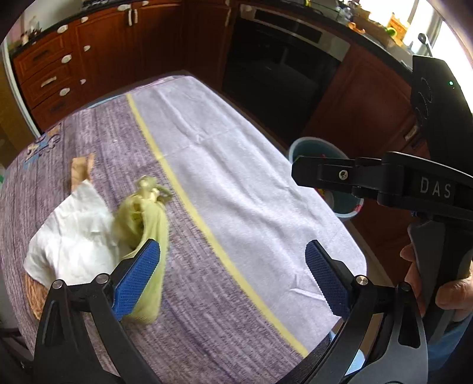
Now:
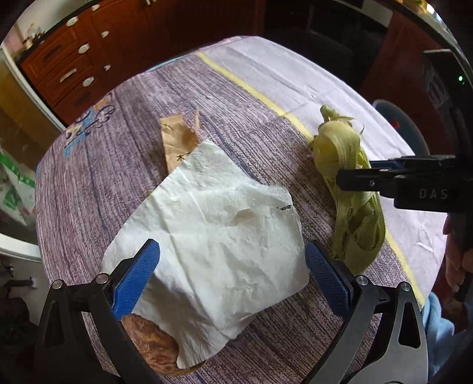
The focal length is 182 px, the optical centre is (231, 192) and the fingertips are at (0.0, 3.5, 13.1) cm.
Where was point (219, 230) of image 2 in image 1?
[81, 240]
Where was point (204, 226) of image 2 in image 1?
[77, 235]
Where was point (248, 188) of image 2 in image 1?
[101, 216]
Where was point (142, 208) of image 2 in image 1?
[50, 218]
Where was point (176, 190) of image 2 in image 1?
[67, 210]
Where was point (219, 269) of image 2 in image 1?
[72, 263]
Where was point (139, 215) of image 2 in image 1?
[49, 222]
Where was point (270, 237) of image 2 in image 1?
[99, 252]
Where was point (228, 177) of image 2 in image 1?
[96, 207]
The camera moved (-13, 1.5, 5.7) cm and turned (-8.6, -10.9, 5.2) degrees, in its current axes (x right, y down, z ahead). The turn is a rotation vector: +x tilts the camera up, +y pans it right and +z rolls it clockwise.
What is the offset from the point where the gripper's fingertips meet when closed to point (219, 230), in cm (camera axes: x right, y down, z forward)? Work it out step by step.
Match in image 1: (81, 240)
Lens distortion: too large to triangulate
Depth ≈ 13.7 cm
Right of the camera = (x - centre x) * depth / focal length = (219 - 231) * 13.7 / 182 = -0.9 cm
Down from the camera = (y - centre y) * depth / focal length = (230 - 192) * 13.7 / 182 = 2.9 cm
Offset = (right, down, depth) - fingertips = (-0.9, 2.9, 13.7) - (0.0, 3.5, 13.1) = (-0.9, -0.6, 0.6) cm
Between the fingers? maybe
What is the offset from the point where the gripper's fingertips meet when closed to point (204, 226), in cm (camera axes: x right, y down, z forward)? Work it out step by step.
Match in image 1: (77, 235)
Lens distortion: too large to triangulate
Depth ≈ 14.3 cm
Right of the camera = (x - centre x) * depth / focal length = (204 - 231) * 14.3 / 182 = -2.1 cm
Down from the camera = (y - centre y) * depth / focal length = (226 - 192) * 14.3 / 182 = 2.7 cm
Offset = (right, down, depth) - fingertips = (-2.1, 2.7, 14.3) - (0.0, 3.5, 13.1) = (-2.1, -0.8, 1.2) cm
Between the fingers? maybe
